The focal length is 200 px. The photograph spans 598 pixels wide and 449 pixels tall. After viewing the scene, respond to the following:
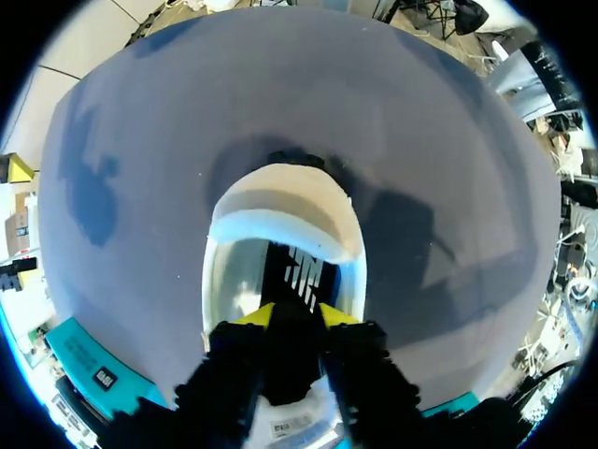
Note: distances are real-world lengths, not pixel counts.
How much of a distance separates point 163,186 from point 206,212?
0.201ft

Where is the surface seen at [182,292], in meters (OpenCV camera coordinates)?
(-0.126, 0.069, 0.183)

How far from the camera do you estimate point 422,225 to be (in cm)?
16.7

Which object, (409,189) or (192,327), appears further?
(192,327)

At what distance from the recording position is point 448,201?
0.163 metres

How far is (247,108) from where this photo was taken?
0.155 meters

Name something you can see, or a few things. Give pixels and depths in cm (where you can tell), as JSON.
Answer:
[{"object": "black insole", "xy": [279, 257], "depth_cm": 13.1}, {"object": "white logo", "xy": [306, 273], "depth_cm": 12.9}, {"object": "white tag", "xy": [291, 426]}]

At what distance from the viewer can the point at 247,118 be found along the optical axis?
0.515 ft

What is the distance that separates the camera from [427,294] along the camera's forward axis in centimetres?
17.8

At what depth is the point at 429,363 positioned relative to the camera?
195 millimetres

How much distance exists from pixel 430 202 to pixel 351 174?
88mm

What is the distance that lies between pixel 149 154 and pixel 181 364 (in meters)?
0.284

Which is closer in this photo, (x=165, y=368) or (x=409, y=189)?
(x=409, y=189)

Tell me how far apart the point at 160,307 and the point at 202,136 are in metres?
0.204

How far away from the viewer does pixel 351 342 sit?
0.072 metres

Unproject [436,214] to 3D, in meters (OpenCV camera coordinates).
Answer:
(0.142, -0.015, 0.166)

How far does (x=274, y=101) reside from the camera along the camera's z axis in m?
0.154

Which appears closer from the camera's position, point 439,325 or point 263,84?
point 263,84
